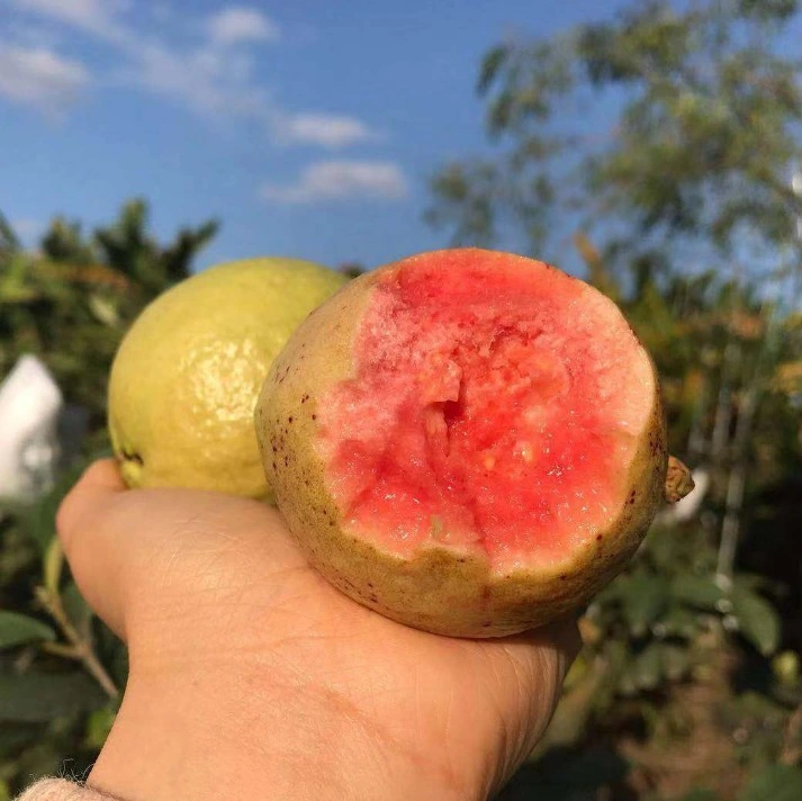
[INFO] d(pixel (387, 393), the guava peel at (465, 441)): 1.8 centimetres
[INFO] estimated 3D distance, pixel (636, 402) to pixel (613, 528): 2.4 centimetres
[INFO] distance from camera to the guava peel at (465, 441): 22.6 centimetres
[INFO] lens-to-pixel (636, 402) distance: 21.9 centimetres
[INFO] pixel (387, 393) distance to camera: 22.1 centimetres
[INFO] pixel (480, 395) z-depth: 22.5 centimetres
